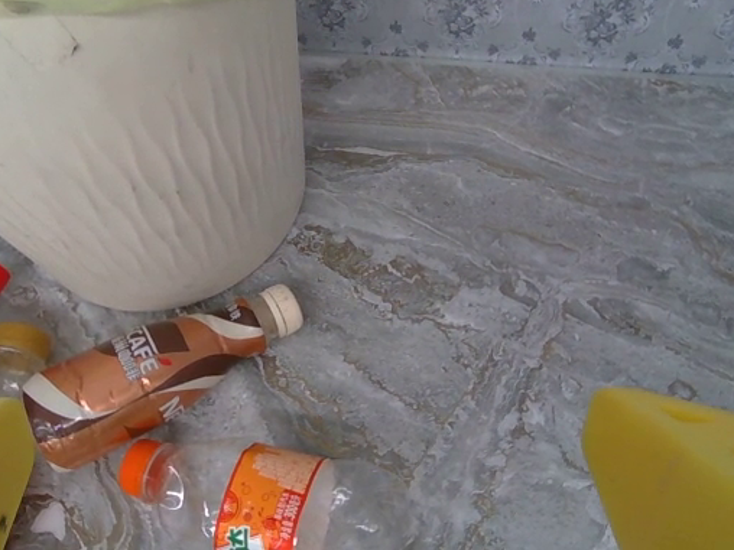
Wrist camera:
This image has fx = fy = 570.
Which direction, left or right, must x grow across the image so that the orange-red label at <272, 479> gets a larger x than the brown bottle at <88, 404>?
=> right
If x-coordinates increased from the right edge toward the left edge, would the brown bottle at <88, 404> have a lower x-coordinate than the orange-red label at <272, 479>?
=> no
